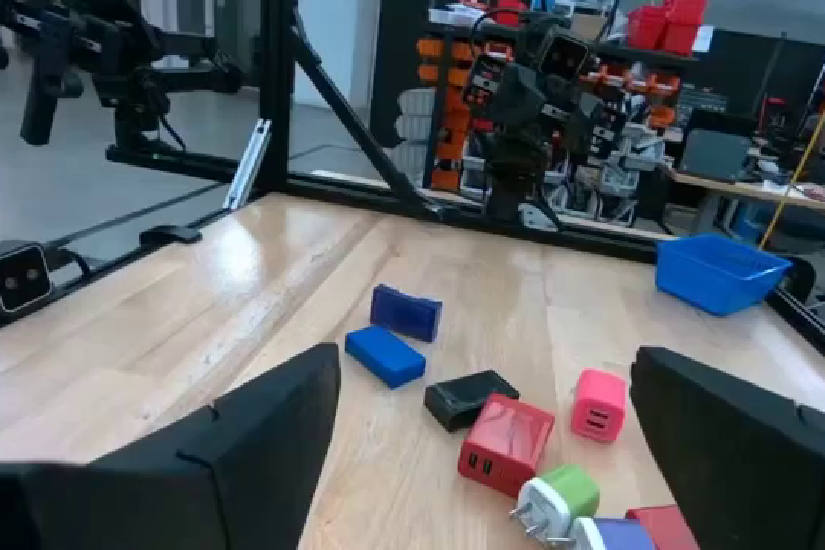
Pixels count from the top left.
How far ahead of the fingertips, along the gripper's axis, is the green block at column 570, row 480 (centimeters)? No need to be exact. about 12 centimeters
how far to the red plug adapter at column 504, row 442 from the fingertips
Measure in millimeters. about 203 millimeters
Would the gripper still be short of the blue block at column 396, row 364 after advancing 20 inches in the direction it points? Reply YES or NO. NO
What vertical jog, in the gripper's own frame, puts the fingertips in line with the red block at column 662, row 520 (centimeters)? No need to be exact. 15 centimeters down
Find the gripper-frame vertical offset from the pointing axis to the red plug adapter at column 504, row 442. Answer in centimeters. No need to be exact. 14 centimeters down
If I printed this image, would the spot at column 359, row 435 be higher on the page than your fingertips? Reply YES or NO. NO
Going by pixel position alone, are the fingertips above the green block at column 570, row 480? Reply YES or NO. YES
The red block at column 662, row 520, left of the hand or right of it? right
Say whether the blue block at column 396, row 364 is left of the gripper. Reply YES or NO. YES
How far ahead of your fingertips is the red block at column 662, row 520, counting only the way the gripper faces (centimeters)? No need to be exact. about 10 centimeters
